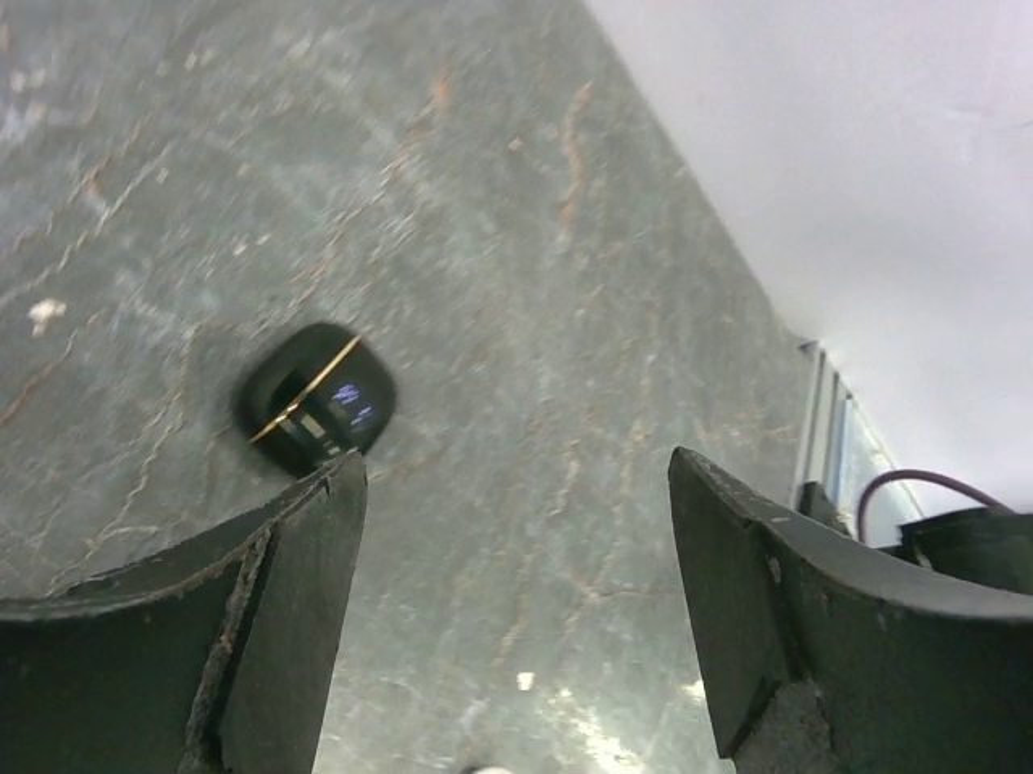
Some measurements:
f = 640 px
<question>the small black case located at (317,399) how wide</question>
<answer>5.0 cm</answer>
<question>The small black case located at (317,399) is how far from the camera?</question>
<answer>19.6 cm</answer>
